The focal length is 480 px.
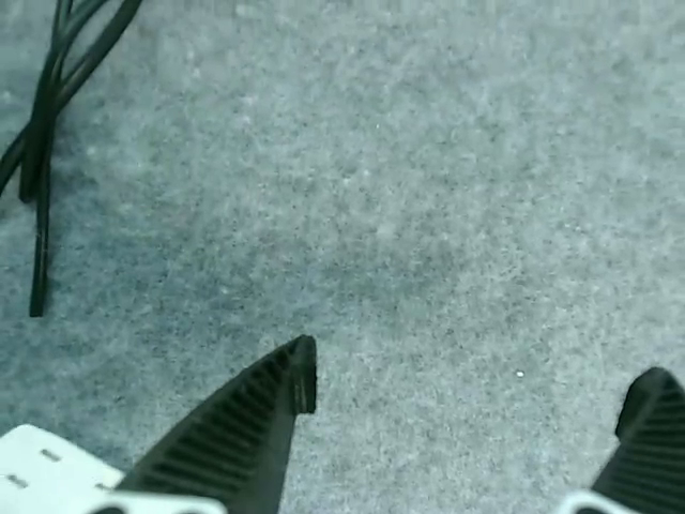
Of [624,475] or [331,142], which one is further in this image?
[331,142]

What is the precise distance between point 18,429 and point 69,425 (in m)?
0.01

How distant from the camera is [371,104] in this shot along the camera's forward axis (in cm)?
17.6

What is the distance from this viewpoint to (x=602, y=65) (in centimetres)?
18.1

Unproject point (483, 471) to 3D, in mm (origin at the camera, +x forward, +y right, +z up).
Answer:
(172, 46, -76)

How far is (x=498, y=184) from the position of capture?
174 millimetres

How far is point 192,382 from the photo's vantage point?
170mm

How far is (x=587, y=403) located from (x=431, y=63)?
13.5cm

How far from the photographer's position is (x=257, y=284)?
0.17m

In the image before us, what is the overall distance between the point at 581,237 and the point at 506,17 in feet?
0.28

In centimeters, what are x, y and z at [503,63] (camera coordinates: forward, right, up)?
(18.0, 5.5, 7.2)

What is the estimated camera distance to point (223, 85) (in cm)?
17.5

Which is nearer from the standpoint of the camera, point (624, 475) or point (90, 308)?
point (624, 475)

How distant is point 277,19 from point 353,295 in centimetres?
10.5

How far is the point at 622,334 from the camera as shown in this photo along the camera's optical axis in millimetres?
175

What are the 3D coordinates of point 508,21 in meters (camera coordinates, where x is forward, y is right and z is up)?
(0.182, 0.058, 0.088)

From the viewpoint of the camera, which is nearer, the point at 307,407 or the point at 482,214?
the point at 307,407

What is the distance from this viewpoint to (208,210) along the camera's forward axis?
0.17 metres

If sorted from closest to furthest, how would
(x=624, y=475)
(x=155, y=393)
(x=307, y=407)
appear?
1. (x=624, y=475)
2. (x=307, y=407)
3. (x=155, y=393)

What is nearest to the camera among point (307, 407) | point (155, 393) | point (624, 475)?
point (624, 475)

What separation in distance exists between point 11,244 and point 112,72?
0.07 meters

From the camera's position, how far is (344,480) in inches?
6.67

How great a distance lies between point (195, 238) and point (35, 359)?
6.9cm
